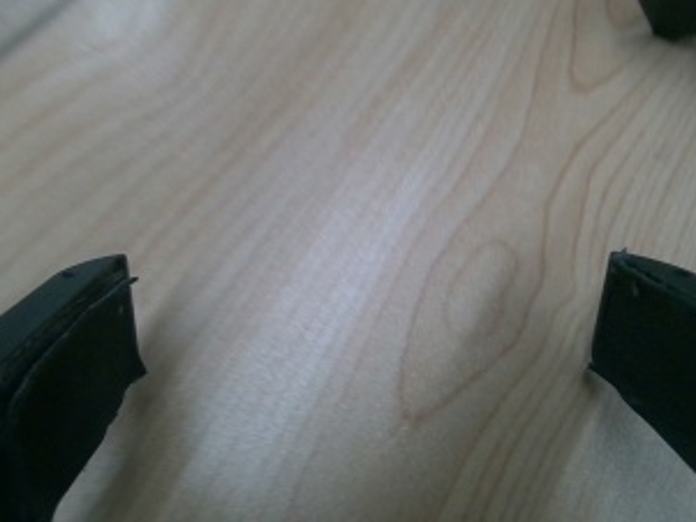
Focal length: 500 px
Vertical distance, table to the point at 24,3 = 0.0 inches
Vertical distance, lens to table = 4.2 inches
